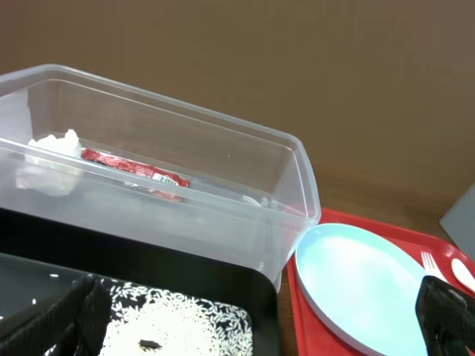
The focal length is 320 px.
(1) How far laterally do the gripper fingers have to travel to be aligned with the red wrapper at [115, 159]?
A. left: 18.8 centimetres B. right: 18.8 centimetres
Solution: A
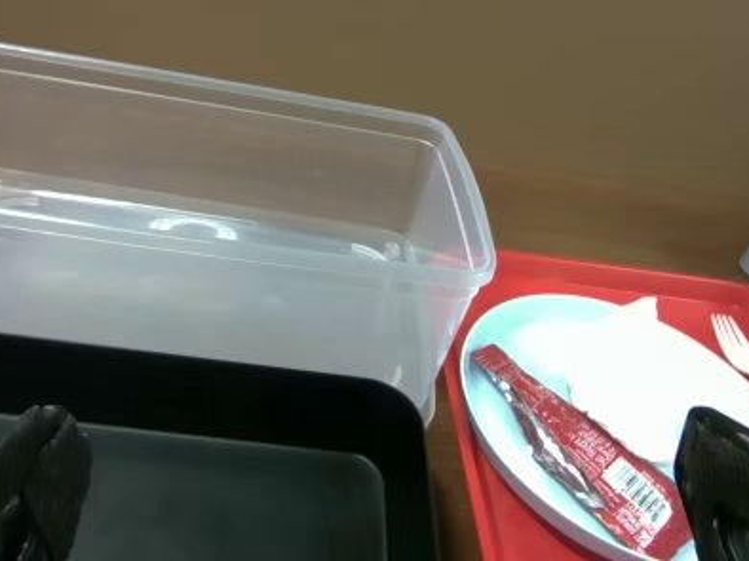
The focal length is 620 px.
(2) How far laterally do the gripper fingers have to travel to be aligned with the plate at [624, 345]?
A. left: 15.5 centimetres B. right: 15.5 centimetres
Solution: B
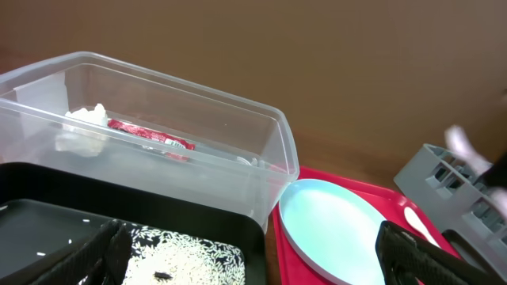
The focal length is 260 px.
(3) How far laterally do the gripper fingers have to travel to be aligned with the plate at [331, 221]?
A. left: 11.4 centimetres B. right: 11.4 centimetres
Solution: B
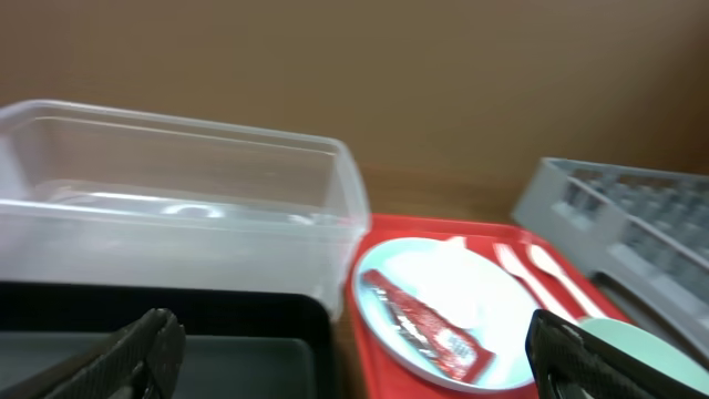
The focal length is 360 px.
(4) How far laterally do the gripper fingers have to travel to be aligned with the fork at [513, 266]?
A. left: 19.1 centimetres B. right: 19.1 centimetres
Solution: B
